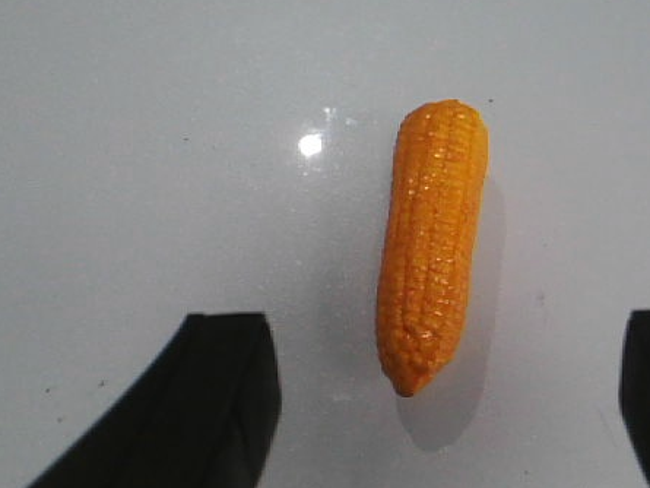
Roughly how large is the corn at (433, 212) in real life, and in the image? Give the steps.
Real size: about 13.2 cm
Edge pixels: (411, 395), (448, 100)
Size in the image = sqrt((448 - 411)^2 + (395 - 100)^2) = 297 px
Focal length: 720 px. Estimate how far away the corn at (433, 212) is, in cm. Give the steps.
Depth = focal length * real size / size in the image = 720 * 13.2 / 297 = 32.0 cm
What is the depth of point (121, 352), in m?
0.325
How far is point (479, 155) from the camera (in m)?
0.330
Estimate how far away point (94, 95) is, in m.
0.394
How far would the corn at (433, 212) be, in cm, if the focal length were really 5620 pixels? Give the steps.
Depth = focal length * real size / size in the image = 5620 * 13.2 / 297 = 249.8 cm
